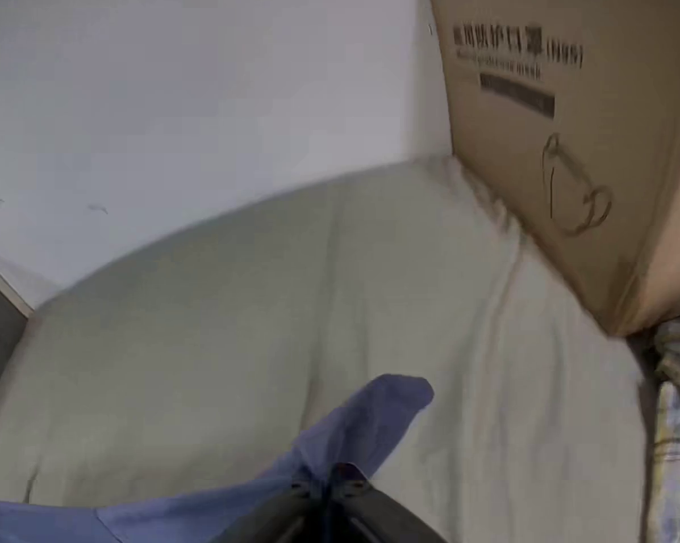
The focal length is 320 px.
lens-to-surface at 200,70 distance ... 581 millimetres
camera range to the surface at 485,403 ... 287 millimetres
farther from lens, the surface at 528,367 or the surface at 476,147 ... The surface at 476,147
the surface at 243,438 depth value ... 316 millimetres
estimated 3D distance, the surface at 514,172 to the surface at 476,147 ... 155 millimetres
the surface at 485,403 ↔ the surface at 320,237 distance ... 396 millimetres
